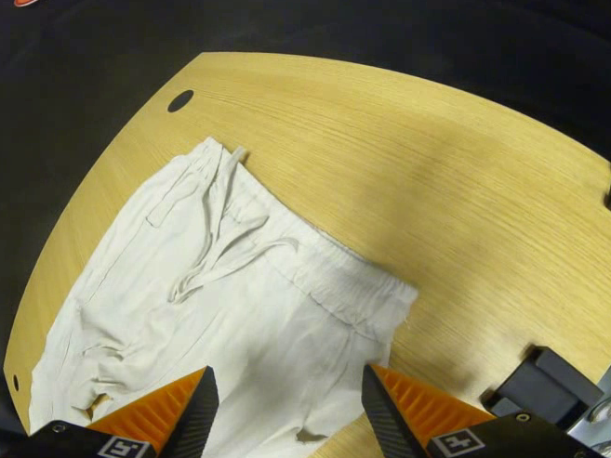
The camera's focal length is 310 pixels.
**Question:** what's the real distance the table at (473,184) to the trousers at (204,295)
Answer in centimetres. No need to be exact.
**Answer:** around 22 centimeters

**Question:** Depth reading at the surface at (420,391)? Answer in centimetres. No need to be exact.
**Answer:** around 10 centimeters

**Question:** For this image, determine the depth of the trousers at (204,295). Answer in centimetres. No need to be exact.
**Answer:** around 21 centimeters

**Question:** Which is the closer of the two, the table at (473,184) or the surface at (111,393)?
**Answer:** the table at (473,184)

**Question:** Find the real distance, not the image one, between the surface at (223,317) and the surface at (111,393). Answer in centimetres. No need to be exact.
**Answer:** around 18 centimeters

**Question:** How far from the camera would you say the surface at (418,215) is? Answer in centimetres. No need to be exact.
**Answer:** around 19 centimeters

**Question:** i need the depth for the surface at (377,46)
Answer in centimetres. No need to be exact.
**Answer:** around 53 centimeters

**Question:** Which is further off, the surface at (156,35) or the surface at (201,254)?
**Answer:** the surface at (156,35)

